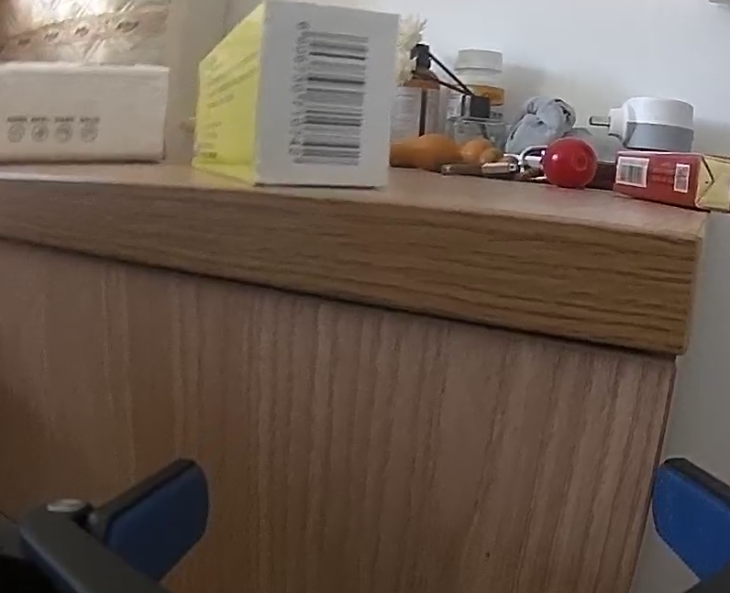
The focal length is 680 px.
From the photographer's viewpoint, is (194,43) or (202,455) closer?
(202,455)

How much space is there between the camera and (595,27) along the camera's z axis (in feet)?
1.817

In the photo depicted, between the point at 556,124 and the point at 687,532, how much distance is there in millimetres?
442

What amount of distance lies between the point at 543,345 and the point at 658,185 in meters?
0.157

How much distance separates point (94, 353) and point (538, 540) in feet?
0.543

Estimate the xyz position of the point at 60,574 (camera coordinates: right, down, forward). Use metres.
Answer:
(-0.038, 0.033, 0.072)

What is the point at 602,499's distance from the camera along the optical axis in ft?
0.489

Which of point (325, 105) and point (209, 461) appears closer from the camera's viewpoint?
point (325, 105)

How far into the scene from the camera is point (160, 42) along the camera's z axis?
63.9 centimetres

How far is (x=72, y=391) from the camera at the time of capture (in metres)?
0.247

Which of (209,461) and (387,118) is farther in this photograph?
(209,461)

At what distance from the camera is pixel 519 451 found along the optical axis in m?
0.157

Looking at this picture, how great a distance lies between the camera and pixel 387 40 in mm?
186

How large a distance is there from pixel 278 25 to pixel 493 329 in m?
0.099

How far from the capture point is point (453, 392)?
16.4 cm

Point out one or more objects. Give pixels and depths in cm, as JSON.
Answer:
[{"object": "counter", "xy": [324, 236], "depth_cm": 16.7}, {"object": "yellow box", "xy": [292, 108], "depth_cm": 18.1}]

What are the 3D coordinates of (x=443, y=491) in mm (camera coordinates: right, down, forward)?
(20, 50, 170)

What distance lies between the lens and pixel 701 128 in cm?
52.6
